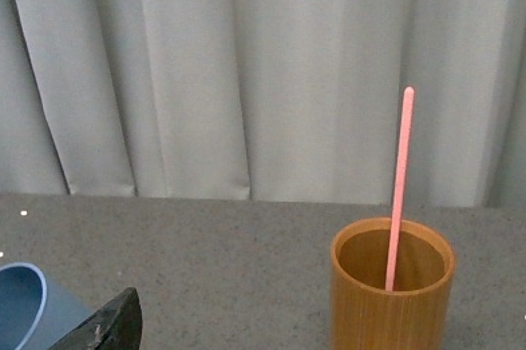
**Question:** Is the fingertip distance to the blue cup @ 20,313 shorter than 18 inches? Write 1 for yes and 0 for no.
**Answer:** 1

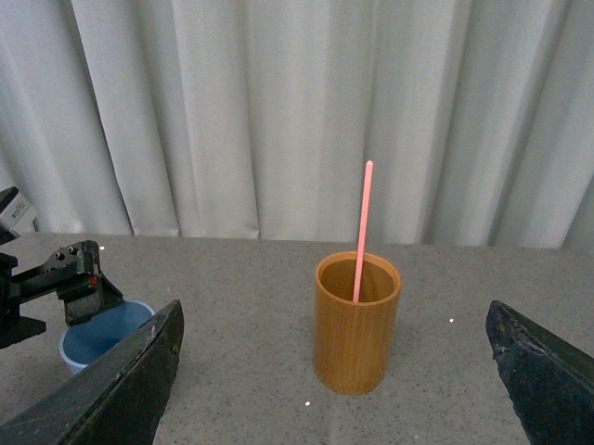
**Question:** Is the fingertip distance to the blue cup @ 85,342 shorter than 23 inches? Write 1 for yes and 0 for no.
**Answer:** 1

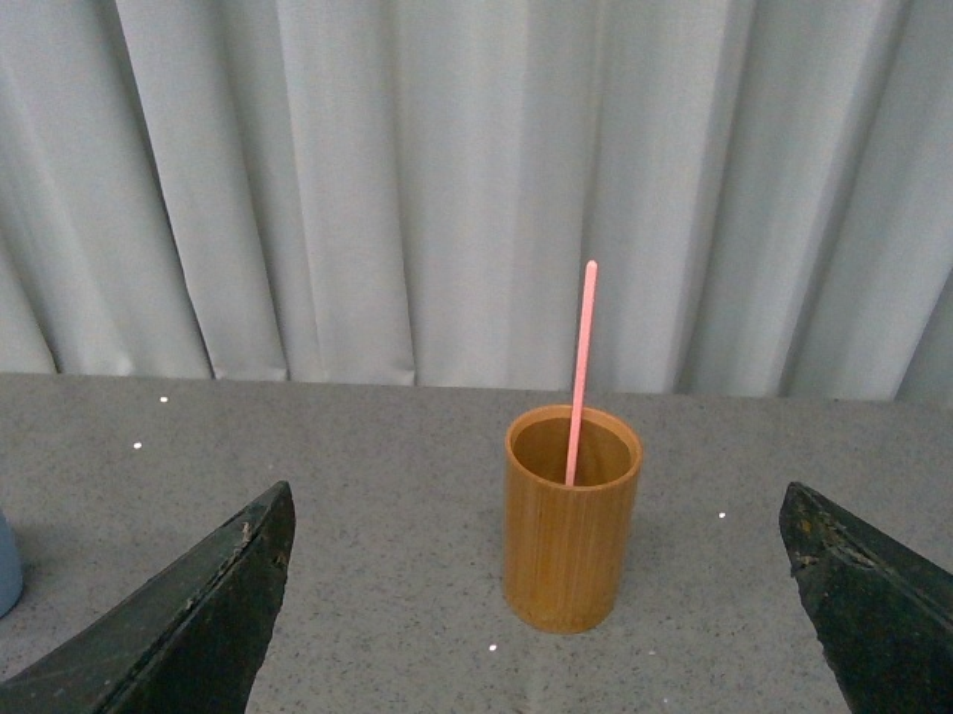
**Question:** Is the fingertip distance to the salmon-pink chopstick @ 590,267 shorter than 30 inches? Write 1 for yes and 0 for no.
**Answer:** 1

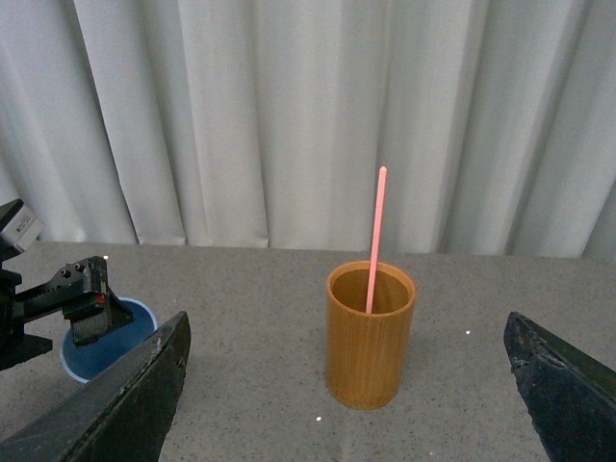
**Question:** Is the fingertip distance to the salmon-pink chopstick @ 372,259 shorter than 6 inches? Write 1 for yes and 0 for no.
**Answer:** 0

